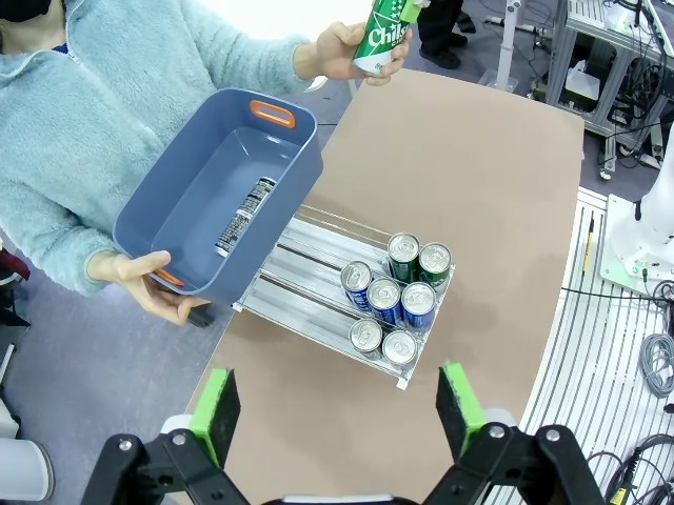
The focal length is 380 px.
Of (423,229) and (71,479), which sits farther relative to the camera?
(71,479)

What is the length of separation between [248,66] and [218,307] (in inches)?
54.06

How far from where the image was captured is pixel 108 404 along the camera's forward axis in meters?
1.644

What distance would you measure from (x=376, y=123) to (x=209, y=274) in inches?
22.83

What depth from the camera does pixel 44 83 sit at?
0.398m

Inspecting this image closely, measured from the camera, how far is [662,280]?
0.693m

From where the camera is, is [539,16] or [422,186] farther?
[539,16]

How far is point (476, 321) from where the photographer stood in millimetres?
663

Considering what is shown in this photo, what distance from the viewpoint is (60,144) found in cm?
45.1

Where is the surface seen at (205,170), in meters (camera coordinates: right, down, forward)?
(-0.216, -0.136, 0.577)

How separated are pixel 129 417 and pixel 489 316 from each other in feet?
5.887

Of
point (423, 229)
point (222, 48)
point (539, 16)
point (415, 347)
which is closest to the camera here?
point (415, 347)

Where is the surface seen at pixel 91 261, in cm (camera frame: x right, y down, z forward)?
(-38.1, 1.0, 49.5)

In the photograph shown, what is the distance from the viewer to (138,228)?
50.9 centimetres

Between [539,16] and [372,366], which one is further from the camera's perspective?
[539,16]

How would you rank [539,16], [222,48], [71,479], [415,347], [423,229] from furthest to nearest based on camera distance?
[539,16], [71,479], [423,229], [222,48], [415,347]

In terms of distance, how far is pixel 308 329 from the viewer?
710 millimetres

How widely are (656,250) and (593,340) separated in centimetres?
26.1

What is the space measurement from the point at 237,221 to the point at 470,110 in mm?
656

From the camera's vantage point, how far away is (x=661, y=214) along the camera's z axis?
1.872 feet

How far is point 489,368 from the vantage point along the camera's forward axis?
0.625 m

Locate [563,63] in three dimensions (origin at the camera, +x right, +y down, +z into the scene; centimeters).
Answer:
(105.0, -89.6, 139.2)

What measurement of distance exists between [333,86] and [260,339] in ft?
6.511
